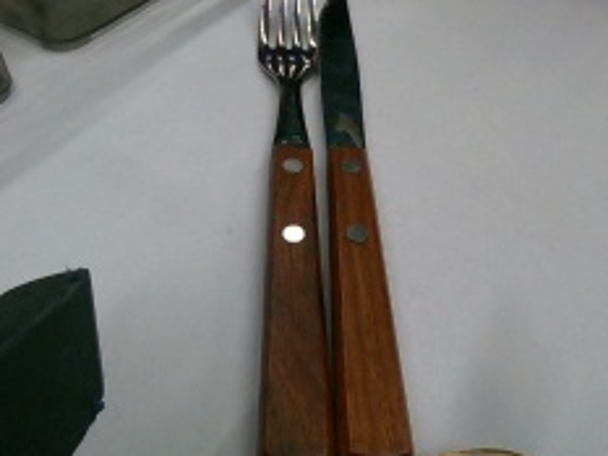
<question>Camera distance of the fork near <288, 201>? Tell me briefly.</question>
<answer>Its depth is about 162 mm.</answer>
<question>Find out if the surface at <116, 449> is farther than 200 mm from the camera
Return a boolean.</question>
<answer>False</answer>
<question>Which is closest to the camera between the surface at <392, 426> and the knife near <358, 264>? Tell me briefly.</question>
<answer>The surface at <392, 426>.</answer>
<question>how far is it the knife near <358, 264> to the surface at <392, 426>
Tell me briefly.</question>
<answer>That's roughly 44 mm.</answer>
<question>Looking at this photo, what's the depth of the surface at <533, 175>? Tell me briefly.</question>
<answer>That's 190 mm.</answer>
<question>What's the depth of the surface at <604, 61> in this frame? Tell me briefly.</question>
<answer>About 241 mm.</answer>
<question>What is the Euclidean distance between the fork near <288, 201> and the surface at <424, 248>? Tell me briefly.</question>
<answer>I get 42 mm.</answer>
